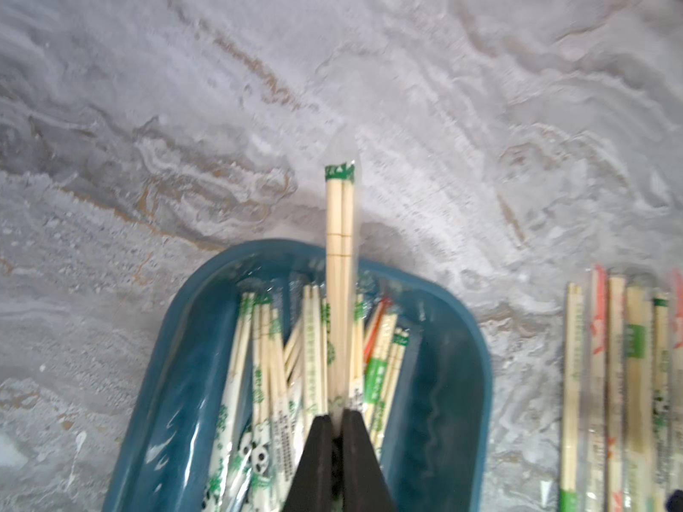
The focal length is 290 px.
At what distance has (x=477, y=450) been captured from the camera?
0.144 meters

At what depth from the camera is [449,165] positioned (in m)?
0.233

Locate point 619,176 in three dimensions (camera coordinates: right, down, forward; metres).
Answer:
(0.260, -0.069, 0.274)

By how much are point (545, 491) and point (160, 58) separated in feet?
1.332

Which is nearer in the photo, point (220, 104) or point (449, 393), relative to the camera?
point (449, 393)

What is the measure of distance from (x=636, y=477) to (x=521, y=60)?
1.133 ft

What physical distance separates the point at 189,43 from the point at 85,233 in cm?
13.5

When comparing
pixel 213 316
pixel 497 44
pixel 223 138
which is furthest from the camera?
pixel 497 44

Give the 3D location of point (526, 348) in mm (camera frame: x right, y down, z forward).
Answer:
(148, 70, 231)

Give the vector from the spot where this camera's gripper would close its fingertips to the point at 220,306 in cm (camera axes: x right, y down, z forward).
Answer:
(-7.1, -2.4, 7.5)

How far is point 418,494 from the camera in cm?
17.3

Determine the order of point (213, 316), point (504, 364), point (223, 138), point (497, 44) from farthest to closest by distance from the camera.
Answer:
point (497, 44) → point (504, 364) → point (223, 138) → point (213, 316)

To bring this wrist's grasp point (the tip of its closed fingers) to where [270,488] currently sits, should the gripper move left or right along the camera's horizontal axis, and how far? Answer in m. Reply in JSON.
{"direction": "left", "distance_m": 0.040}

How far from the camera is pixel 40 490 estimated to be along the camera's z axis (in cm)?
15.0

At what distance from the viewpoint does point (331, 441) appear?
7.7 centimetres

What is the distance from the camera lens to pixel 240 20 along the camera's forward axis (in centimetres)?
20.6

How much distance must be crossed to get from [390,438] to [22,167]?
27.4cm

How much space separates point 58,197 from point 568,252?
1.227 feet

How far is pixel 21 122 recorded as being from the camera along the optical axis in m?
0.168

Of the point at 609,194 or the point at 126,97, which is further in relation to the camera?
the point at 609,194

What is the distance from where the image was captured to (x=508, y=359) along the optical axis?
8.88 inches

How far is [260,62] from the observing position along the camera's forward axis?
0.676 feet

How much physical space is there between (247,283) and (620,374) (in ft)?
1.031

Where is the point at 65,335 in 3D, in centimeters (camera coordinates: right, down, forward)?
(-15.8, 4.3, 16.1)

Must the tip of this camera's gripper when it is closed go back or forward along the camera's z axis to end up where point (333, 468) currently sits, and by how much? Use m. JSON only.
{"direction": "back", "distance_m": 0.017}

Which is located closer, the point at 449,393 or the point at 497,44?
the point at 449,393

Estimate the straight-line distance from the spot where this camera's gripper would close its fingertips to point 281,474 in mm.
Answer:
106
